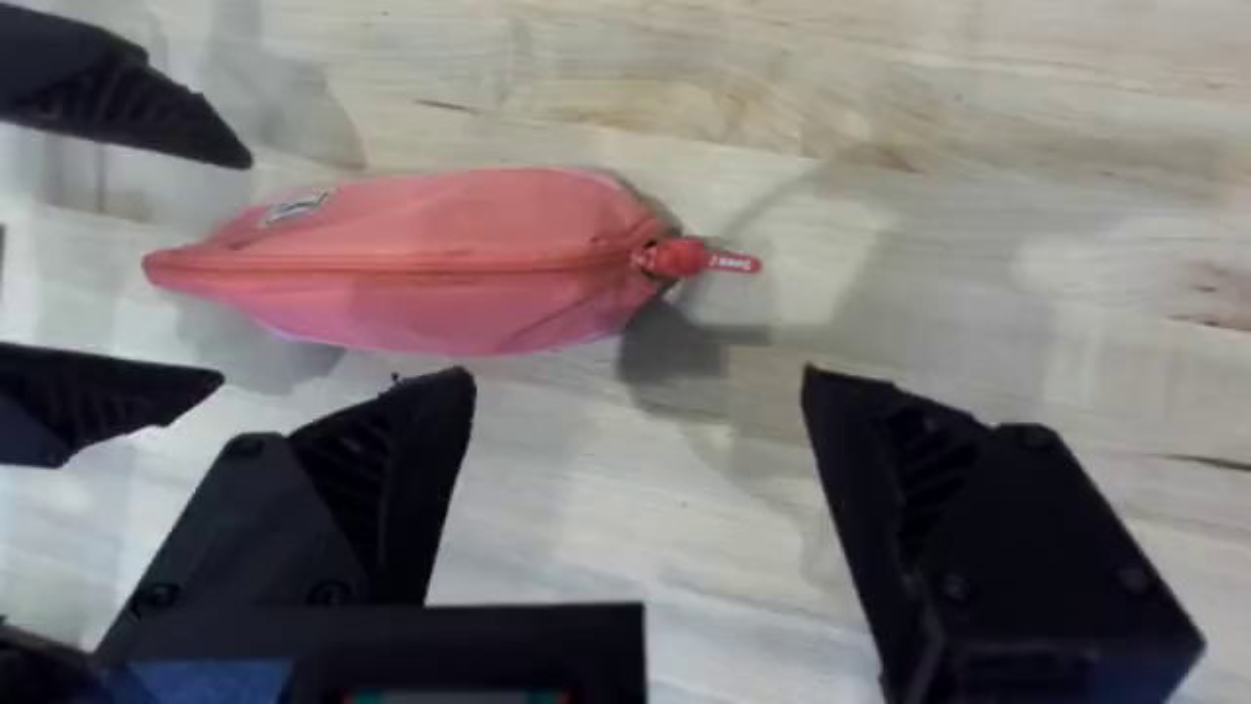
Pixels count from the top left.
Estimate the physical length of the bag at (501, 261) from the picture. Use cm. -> 24.0
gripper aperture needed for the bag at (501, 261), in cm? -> 7.8
